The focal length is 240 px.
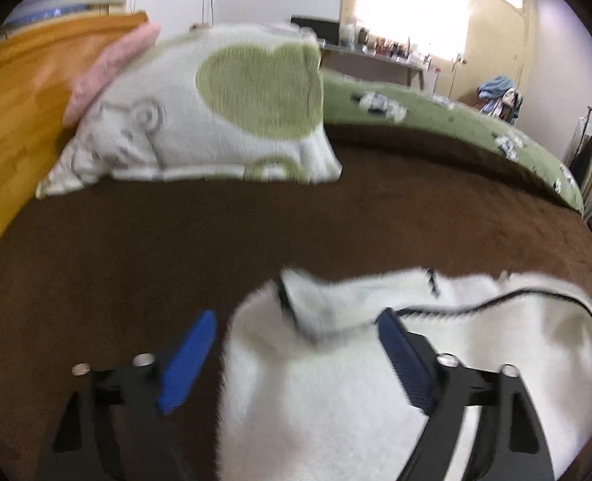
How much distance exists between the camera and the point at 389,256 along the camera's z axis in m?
0.28

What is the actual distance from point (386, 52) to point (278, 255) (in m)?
1.80

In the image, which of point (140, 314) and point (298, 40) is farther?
point (298, 40)

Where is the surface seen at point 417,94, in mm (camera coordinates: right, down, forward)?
(318, -384, 500)

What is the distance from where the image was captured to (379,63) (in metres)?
1.40

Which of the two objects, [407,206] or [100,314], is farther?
[407,206]

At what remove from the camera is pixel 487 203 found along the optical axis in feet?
1.36

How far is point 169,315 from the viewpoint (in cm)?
19.9

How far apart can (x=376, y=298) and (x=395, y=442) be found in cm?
13.1

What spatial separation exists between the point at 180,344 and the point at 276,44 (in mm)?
501

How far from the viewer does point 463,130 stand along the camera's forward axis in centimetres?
45.0

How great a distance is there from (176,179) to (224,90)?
174mm

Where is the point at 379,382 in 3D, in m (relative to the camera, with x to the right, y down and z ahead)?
(0.063, 0.107, 0.154)

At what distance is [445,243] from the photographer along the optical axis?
307mm

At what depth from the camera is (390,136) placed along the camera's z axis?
0.47 meters

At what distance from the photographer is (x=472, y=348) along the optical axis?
0.600 ft

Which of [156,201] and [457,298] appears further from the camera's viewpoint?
[156,201]

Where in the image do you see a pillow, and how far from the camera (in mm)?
(212,104), 346 mm
